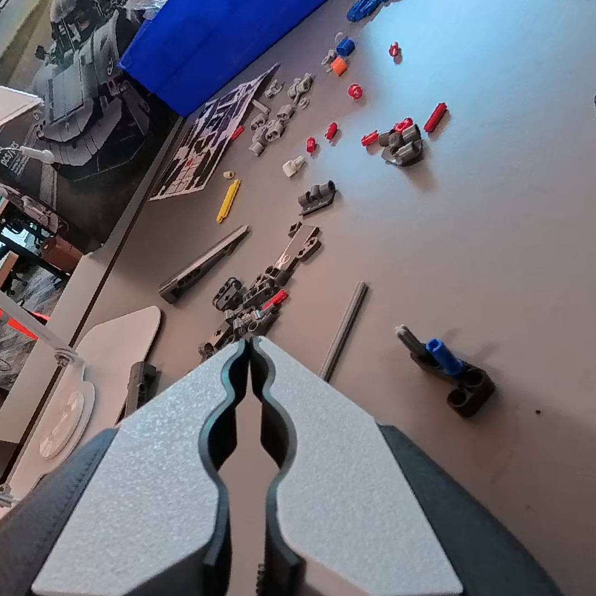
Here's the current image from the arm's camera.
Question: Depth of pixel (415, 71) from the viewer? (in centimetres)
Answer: 30.9

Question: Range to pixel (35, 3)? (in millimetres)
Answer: 588

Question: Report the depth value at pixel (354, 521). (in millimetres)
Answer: 69

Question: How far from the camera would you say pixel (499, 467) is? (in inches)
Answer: 5.2

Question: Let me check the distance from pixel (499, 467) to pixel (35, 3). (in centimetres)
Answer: 71.0

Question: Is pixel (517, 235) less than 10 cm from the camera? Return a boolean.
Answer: False

